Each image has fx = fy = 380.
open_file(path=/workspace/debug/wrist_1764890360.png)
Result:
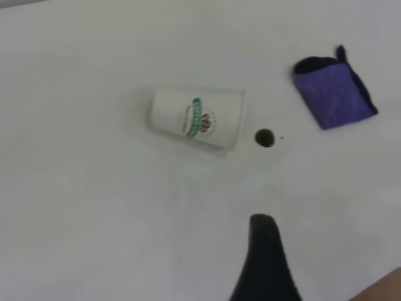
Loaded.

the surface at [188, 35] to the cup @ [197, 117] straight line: 7.6 in
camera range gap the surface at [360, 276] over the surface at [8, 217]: 3.2 in
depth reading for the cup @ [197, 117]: 19.6 in
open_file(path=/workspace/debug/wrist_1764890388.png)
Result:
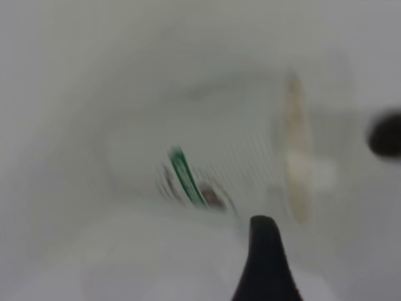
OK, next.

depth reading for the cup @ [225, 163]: 11.8 in
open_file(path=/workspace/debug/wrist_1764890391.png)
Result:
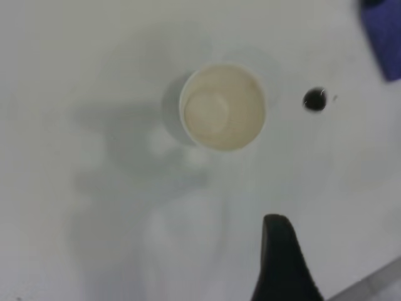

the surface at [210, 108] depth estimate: 19.0 in
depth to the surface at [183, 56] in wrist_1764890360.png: 23.9 in
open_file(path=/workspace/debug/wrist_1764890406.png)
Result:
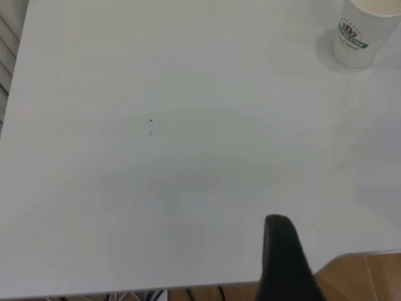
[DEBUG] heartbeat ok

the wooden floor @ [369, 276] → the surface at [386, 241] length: 40.2 in
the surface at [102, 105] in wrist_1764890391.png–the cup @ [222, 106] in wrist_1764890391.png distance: 6.0 in
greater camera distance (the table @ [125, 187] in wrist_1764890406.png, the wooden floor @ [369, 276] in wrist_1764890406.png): the wooden floor
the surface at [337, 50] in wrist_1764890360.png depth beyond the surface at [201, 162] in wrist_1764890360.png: 5.6 in
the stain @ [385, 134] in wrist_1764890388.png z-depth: 10.4 in
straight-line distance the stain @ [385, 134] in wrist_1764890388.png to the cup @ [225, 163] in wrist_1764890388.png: 4.5 in
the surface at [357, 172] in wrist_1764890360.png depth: 23.8 in
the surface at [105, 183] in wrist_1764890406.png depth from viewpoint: 20.6 in
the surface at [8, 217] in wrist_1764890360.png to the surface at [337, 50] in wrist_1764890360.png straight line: 23.0 in
